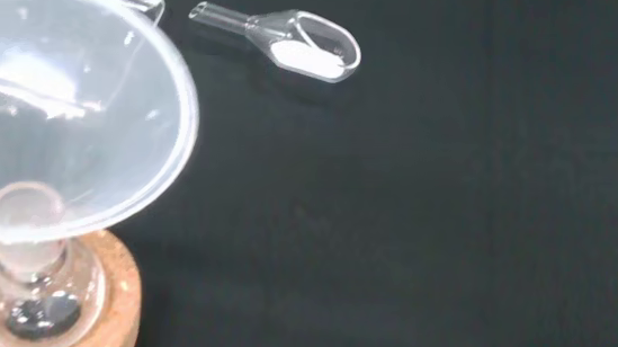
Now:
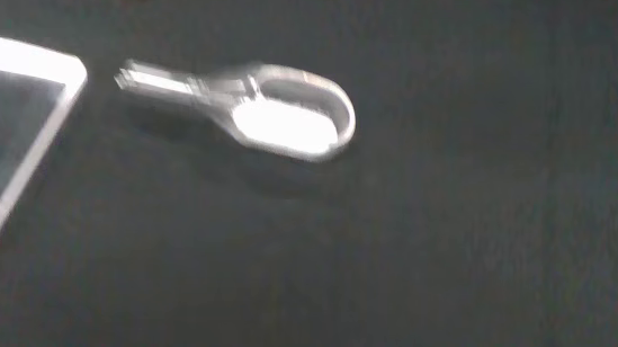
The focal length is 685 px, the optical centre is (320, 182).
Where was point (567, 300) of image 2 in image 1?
[500, 180]
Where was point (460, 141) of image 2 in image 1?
[428, 80]
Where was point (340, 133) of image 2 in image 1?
[349, 64]
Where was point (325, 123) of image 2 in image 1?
[338, 57]
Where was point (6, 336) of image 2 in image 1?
hidden
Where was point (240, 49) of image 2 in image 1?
[273, 5]
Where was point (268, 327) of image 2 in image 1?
[305, 179]
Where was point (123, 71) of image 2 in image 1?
[190, 10]
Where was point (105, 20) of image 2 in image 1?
out of view
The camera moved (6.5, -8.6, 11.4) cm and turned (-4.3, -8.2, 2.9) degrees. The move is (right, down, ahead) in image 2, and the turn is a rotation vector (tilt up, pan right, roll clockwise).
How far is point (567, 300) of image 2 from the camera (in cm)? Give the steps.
Same point in image 1: (500, 180)
Lens distortion: small
Corrected for the turn = (500, 180) rotated by (4.3, 8.2, -2.9) degrees = (609, 115)
Parallax in y = 115 − 300 = -185 px
Pixels from centre = 115 − 182 = -67 px
Depth = (focal length × move down − pixels from centre × move ahead) ÷ parallax = (685 × (-8.6) − (-67) × 11.4) ÷ (-185) = (-5891 − (-763.8)) ÷ (-185) = -5127.2 ÷ (-185) = 27.7 cm
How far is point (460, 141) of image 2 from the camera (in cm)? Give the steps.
Same point in image 1: (428, 80)
Lens distortion: small
Corrected for the turn = (428, 80) rotated by (4.3, 8.2, -2.9) degrees = (527, 14)
Parallax in y = 14 − 141 = -127 px
Pixels from centre = 14 − 182 = -168 px
Depth = (focal length × move down − pixels from centre × move ahead) ÷ parallax = (685 × (-8.6) − (-168) × 11.4) ÷ (-127) = (-5891 − (-1915.2)) ÷ (-127) = -3975.8 ÷ (-127) = 31.3 cm
